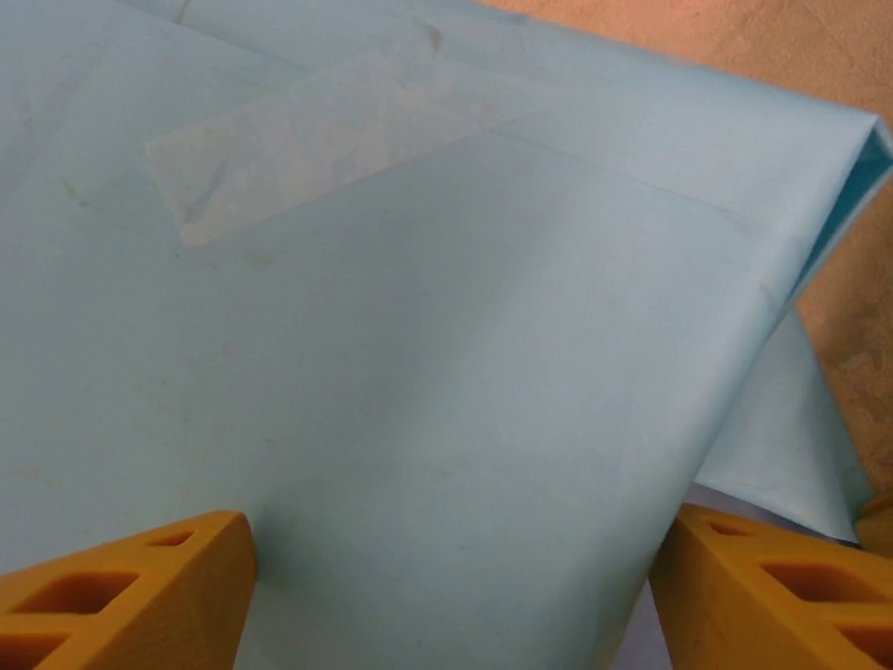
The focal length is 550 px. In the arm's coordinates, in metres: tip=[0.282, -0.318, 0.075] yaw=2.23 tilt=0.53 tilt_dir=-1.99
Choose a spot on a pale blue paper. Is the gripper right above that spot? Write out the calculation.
Pale blue paper: at (419, 391)
Where the gripper would land: (445, 530)
Error right in the picture: about -0.003 m
Error up in the picture: about 0.024 m
Picture right, in the arm's axes = (cos(yaw), sin(yaw)) = (cos(2.23), sin(2.23)) = (-0.612, 0.790)
Picture up, in the arm's axes = (-sin(yaw), cos(yaw)) = (-0.790, -0.612)
Move = error right * picture right + error up * picture up = -0.003 * (-0.612, 0.790) + 0.024 * (-0.790, -0.612) = (-0.017, -0.017) m
New position = tip + move = (0.282, -0.318) + (-0.017, -0.017) = (0.265, -0.335) m
Length of the move = sqrt((-0.017)^2 + (-0.017)^2) = 0.024 m
Lined up (within 0.02 m)? 0.024 >= 0.02, so no
